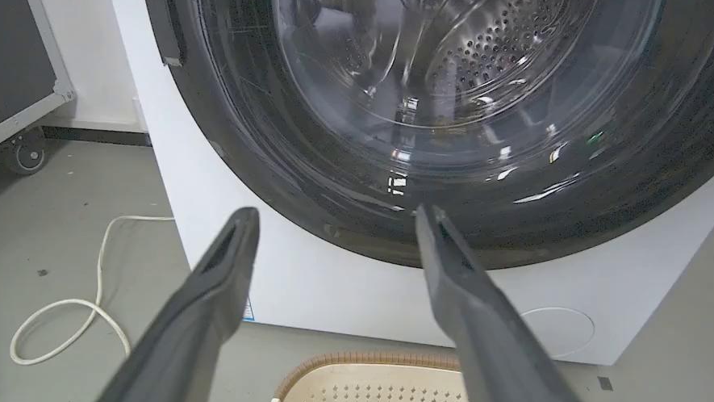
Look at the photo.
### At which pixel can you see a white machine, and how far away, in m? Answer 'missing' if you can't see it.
319,294, 0.54 meters

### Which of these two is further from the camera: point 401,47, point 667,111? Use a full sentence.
Checking point 401,47 against point 667,111, the farther from the camera turns out to be point 401,47.

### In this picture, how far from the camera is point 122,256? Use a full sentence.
From where the picture was taken, point 122,256 is about 0.76 meters away.

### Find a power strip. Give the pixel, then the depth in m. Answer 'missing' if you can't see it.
missing

